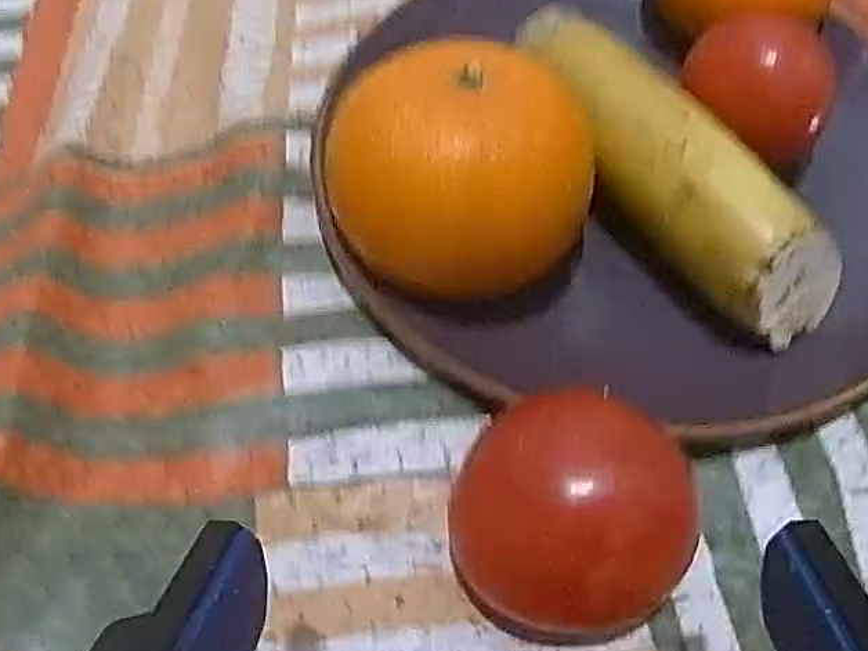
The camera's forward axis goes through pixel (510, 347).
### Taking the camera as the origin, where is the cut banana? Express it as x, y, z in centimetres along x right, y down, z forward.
(4.0, -3.4, 20.6)

